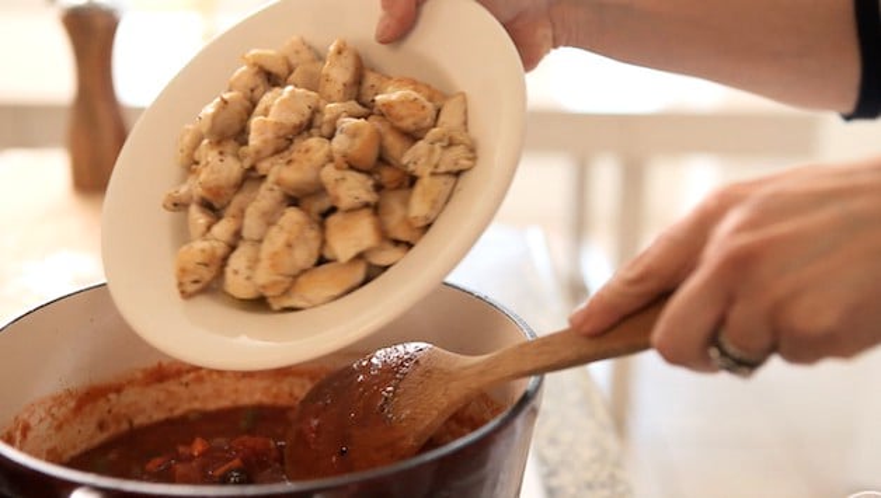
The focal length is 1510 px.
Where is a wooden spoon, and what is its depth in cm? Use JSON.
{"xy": [425, 393], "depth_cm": 70.3}
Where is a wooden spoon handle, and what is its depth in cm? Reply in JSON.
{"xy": [568, 348], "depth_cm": 64.1}
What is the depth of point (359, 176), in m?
0.706
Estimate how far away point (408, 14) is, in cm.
75.5
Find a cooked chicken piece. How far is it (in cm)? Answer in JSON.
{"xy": [321, 285], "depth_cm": 70.0}
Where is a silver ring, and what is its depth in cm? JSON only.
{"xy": [732, 358], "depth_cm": 60.8}
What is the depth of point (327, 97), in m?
0.741
